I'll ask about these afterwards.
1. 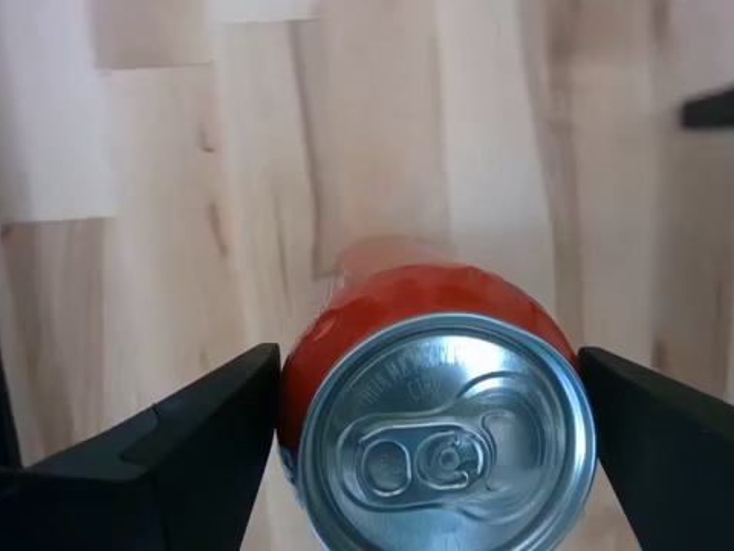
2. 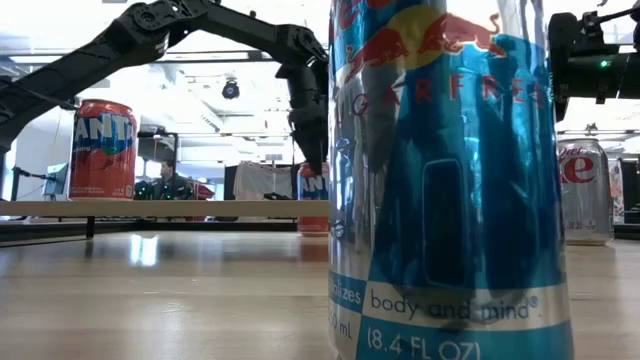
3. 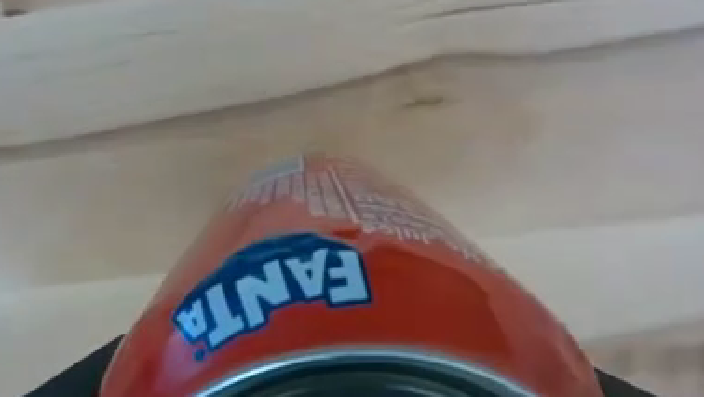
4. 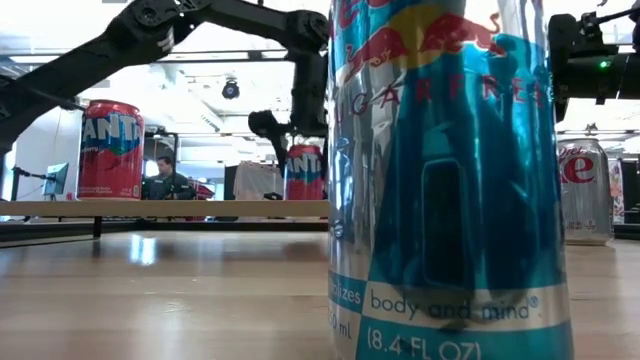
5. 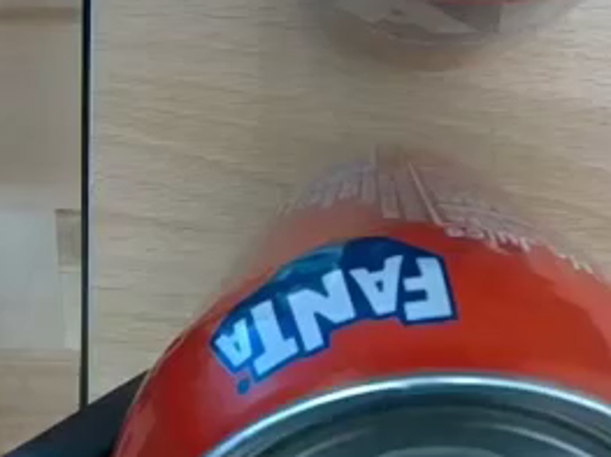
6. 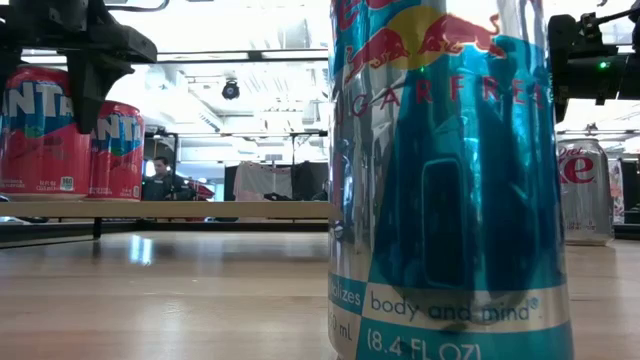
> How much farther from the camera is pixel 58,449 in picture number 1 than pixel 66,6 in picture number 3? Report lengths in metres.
0.027
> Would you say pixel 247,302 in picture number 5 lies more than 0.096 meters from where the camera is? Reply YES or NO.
NO.
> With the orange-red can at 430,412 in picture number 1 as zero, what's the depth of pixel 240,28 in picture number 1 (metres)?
0.098
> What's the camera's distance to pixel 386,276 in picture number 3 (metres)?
0.065
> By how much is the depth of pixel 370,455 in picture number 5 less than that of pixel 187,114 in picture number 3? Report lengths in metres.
0.127
